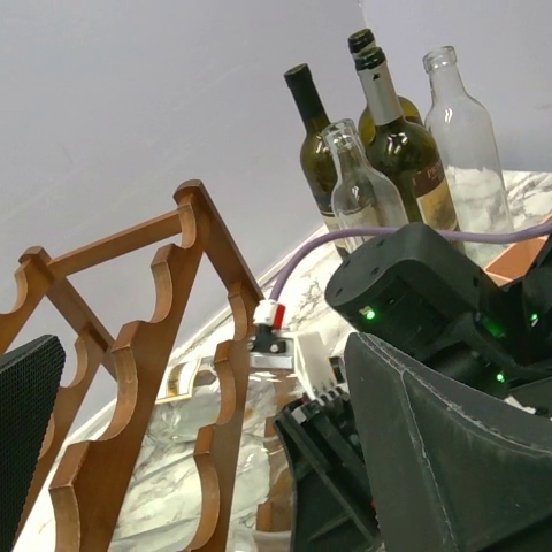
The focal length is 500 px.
Prompt: Advance the TCP 1 inch along its approach direction: would it remain short of the rack rails at (137, 380)? Reply YES or NO.
Response: YES.

Prompt: gripper has to go left to reach the rack rails at (137, 380)? Reply YES or NO.
Response: YES.

